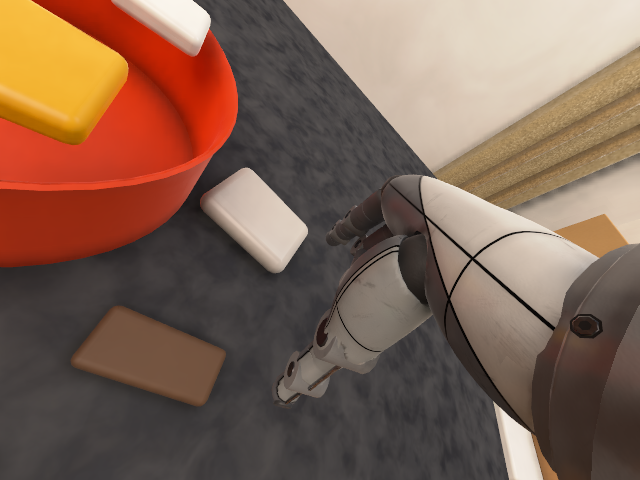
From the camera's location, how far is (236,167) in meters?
0.453

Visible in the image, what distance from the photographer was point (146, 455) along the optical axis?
238 millimetres

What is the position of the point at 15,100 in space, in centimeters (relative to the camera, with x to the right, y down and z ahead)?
(-17.1, -7.8, 14.5)

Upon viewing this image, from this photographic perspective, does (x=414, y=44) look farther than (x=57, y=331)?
Yes

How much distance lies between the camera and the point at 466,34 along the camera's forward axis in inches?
42.50

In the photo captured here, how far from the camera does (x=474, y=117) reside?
1.297 metres

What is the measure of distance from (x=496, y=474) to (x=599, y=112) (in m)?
1.396

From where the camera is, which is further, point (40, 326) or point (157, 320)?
point (157, 320)

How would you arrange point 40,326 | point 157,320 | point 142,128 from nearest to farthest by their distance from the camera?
point 40,326
point 157,320
point 142,128

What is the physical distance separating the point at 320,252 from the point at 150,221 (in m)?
0.293

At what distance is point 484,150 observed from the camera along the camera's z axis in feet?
4.353

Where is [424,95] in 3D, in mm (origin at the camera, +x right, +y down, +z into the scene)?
(515, -712, 1273)

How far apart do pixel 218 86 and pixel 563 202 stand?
173.0 centimetres

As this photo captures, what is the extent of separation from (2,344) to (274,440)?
278 millimetres

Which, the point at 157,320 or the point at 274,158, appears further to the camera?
the point at 274,158

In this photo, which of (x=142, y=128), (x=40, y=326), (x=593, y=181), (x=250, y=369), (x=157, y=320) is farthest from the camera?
(x=593, y=181)

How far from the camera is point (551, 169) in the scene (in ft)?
4.206

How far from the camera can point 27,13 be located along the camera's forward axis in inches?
6.50

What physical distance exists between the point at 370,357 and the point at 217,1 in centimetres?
86.6

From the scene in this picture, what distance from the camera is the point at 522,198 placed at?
145.0 cm

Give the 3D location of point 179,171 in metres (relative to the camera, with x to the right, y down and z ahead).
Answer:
(-0.120, -0.058, 0.220)

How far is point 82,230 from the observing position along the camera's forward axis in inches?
8.65

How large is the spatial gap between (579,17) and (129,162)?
5.164ft
